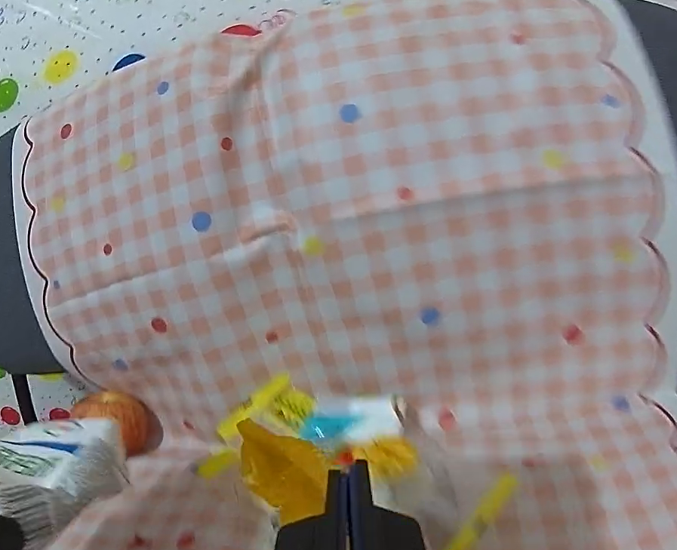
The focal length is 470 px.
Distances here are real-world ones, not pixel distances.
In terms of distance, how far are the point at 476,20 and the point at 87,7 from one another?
1.397ft

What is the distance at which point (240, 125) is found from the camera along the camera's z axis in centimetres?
33.3

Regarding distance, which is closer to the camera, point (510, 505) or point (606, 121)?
point (510, 505)

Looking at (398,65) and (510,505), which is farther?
(398,65)

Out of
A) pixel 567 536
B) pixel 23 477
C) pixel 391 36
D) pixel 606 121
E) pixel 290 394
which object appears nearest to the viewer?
pixel 23 477

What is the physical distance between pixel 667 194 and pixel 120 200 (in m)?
0.429

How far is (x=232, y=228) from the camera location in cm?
34.1

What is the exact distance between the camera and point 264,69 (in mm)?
333

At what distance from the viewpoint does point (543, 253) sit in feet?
1.049

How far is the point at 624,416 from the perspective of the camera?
323 mm

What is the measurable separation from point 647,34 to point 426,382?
0.355 m

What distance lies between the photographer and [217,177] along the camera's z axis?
0.333m

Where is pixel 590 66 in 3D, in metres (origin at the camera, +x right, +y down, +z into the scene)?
(0.186, -0.169, 0.293)

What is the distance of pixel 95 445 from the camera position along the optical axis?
0.190m

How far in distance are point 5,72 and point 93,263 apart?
0.337 meters

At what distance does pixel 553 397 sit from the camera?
35.0 centimetres

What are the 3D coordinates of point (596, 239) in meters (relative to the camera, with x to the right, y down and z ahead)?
(0.189, -0.034, 0.308)

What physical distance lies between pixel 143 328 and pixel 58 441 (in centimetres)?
19.9

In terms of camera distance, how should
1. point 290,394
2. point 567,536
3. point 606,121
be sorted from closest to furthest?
1. point 567,536
2. point 606,121
3. point 290,394

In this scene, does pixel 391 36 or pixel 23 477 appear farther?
pixel 391 36

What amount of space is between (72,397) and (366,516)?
2.199ft

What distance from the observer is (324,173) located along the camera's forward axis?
12.98 inches

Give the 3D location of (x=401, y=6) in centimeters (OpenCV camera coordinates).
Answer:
(4.9, -21.8, 32.5)
